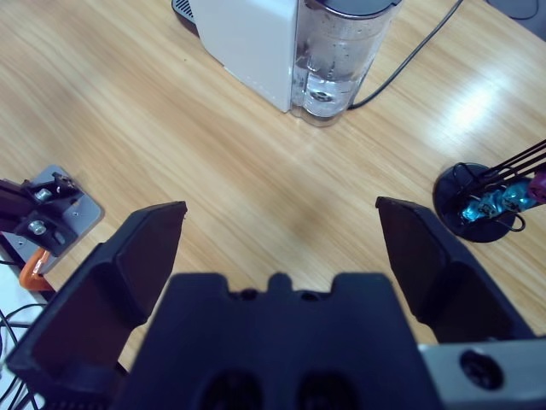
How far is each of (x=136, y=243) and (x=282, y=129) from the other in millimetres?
318

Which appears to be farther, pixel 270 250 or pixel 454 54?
pixel 454 54

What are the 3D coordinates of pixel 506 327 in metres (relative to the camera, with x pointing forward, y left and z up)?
(0.060, -0.055, -0.027)

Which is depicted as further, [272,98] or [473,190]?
[272,98]

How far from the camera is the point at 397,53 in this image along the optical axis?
40.2 cm

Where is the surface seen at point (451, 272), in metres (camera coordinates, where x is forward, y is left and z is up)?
(0.076, -0.052, -0.017)

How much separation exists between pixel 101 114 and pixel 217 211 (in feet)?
0.763

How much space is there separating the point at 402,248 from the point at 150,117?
0.393 metres

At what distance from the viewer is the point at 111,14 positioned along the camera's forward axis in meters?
0.417

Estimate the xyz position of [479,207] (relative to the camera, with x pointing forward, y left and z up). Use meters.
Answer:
(0.292, -0.232, 0.010)

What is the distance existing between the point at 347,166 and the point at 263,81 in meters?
0.165

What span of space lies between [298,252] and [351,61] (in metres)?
0.221

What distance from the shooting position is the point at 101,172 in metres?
0.350

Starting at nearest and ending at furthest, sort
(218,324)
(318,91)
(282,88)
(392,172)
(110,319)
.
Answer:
1. (218,324)
2. (110,319)
3. (318,91)
4. (282,88)
5. (392,172)

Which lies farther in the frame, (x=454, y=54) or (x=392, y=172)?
(x=454, y=54)

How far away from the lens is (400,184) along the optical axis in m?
0.351

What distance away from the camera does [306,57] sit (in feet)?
0.881

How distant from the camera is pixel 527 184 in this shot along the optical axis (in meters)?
0.236

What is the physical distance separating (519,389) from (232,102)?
0.409 m

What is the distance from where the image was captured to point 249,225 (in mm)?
335

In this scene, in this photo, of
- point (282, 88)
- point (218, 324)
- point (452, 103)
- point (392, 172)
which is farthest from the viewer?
point (452, 103)

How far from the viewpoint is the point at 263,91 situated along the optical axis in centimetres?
36.6

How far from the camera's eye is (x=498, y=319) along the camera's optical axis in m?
0.063
